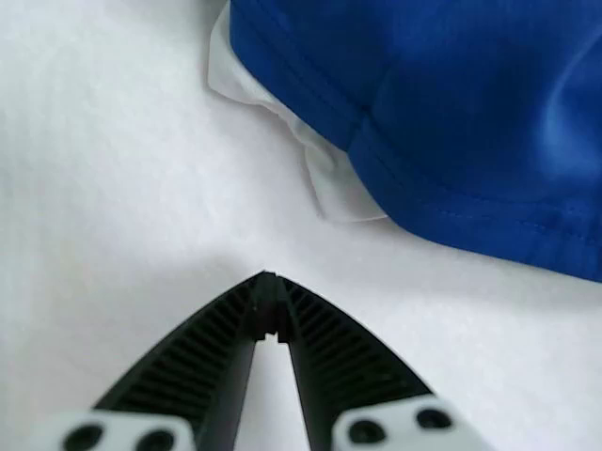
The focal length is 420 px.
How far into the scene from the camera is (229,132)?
0.170 m

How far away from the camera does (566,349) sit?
15.7 centimetres

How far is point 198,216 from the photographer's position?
0.537 feet

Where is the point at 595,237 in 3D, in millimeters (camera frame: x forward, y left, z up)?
(154, -107, -4)

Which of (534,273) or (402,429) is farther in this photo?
(534,273)

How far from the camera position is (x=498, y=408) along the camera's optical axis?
0.154 m

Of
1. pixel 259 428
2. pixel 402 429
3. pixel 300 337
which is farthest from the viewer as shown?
pixel 259 428

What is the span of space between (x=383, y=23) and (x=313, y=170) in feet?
0.182

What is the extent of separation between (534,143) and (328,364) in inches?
4.04

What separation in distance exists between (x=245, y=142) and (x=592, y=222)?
13.2 cm

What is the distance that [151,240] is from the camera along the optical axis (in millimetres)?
162

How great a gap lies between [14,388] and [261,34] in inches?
6.30

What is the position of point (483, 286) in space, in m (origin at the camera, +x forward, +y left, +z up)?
(0.160, -0.069, -0.023)

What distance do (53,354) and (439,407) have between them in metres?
0.141

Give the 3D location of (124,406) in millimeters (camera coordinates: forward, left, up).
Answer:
(81, 33, -34)

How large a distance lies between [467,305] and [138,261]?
125 mm

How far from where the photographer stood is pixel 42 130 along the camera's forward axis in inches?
6.72

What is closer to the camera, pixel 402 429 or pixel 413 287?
pixel 402 429

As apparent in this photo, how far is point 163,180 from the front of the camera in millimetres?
166

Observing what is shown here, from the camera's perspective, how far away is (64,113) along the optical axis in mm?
172

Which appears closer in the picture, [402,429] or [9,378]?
[402,429]

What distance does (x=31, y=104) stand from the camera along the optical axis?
0.566 ft

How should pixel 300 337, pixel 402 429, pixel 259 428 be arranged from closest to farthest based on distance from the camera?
pixel 402 429 < pixel 300 337 < pixel 259 428
